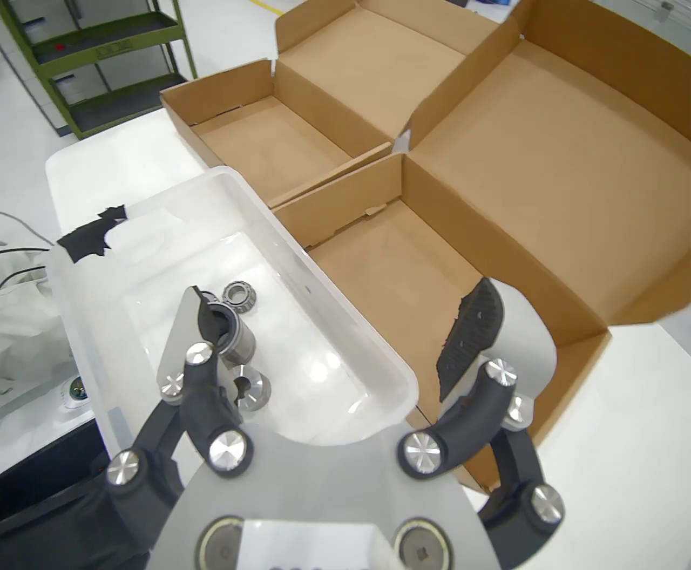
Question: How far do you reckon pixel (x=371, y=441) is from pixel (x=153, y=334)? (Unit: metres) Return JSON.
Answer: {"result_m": 0.312}

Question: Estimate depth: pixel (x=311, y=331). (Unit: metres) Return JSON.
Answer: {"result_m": 0.296}

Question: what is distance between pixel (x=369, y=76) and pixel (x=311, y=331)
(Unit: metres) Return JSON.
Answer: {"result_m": 0.412}

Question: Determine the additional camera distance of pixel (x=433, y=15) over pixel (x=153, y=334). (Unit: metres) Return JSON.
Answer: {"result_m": 0.117}

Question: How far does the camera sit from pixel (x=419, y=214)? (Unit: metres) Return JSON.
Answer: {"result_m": 0.371}

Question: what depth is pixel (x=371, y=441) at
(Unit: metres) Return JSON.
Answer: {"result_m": 0.060}

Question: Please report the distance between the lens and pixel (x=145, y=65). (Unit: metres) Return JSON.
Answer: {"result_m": 1.268}

